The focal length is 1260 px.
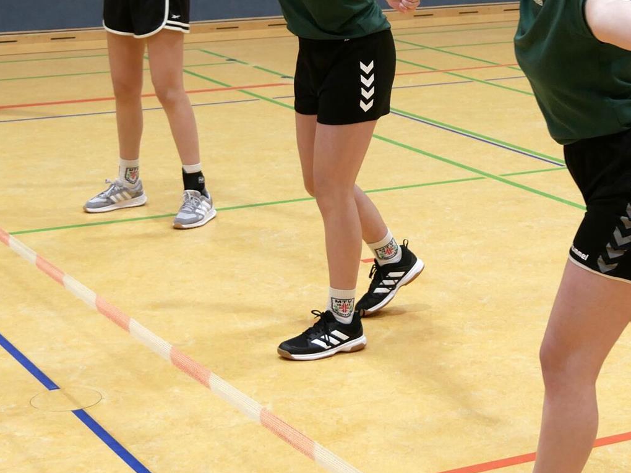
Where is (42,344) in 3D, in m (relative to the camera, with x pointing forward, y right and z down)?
(3.96, -0.84, 0.33)

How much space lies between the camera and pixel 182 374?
3.72m

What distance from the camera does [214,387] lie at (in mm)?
3150

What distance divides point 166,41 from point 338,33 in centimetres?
165

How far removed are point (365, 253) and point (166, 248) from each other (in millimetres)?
779

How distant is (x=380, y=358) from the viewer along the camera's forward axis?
12.5 feet

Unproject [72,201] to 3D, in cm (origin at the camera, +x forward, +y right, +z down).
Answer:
(567, -108, -16)

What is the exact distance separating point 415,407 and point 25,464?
3.34 ft

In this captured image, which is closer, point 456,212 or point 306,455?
point 306,455

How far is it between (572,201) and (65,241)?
215 centimetres

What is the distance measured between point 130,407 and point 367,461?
28.9 inches

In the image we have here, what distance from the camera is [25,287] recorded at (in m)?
4.50

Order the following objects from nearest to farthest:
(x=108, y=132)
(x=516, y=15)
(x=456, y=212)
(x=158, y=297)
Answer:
(x=158, y=297) → (x=456, y=212) → (x=108, y=132) → (x=516, y=15)

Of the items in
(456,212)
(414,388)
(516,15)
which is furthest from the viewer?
(516,15)

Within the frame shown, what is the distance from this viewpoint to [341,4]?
3.67 meters

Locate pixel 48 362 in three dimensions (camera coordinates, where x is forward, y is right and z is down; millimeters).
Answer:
(3819, -787, 369)

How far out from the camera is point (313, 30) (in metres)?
3.75

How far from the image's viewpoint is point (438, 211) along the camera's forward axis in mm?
5342

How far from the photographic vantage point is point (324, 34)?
12.2 ft

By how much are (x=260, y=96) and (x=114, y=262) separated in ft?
11.5

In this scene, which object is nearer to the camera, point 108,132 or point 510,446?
point 510,446

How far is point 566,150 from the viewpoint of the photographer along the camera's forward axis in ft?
8.31

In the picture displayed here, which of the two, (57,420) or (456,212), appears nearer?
(57,420)
